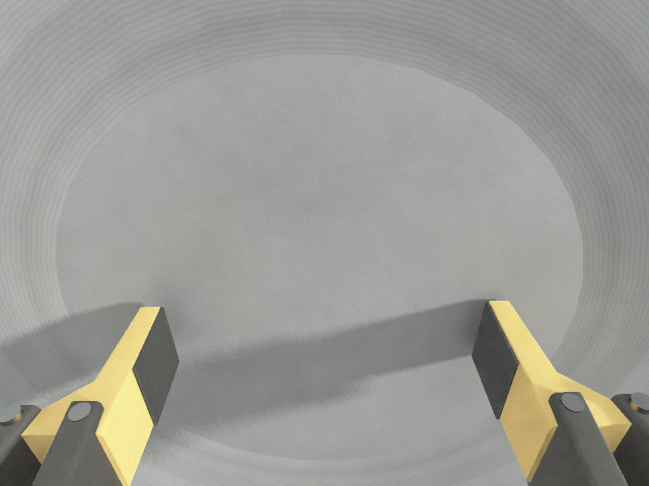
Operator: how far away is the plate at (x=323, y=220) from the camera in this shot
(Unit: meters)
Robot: 0.111
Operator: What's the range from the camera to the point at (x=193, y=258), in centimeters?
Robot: 11.9
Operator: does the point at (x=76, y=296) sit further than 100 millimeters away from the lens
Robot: Yes.
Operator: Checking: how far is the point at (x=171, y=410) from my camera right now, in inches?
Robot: 6.2
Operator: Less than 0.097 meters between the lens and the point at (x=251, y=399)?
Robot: No.
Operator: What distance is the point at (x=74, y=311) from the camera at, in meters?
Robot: 0.131
